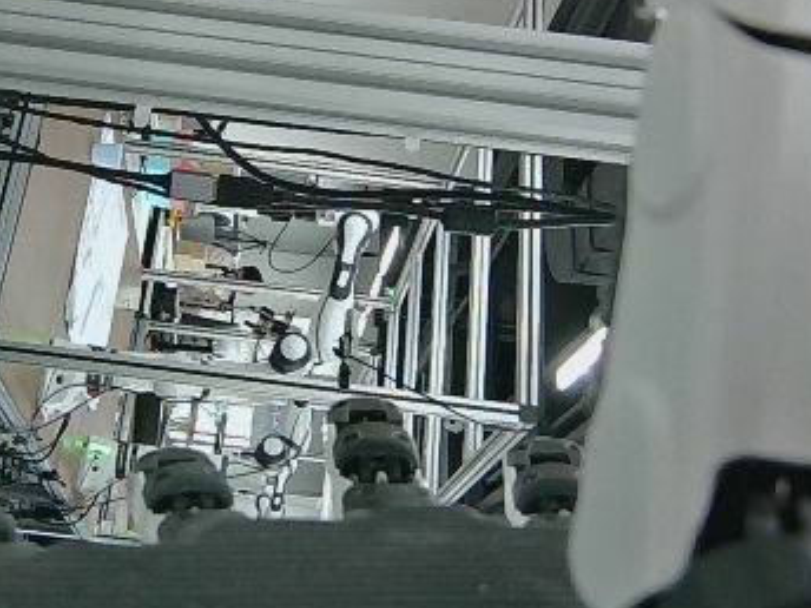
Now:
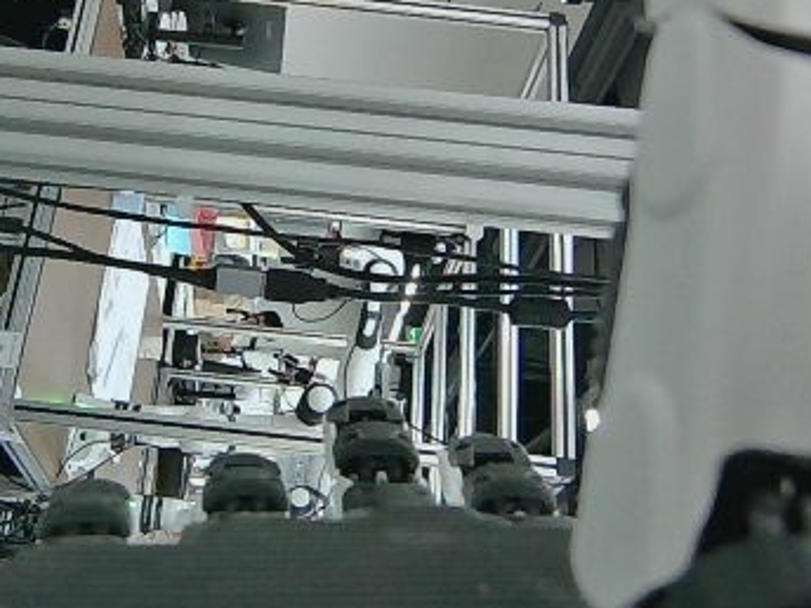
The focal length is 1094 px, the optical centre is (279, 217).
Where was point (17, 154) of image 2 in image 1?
out of view
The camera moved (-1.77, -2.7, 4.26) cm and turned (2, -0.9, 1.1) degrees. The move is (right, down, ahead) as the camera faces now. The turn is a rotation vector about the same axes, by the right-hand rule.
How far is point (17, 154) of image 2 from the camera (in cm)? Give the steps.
Same point in image 1: out of view, so can't triangulate
Depth by eye ≈ 52.6 cm
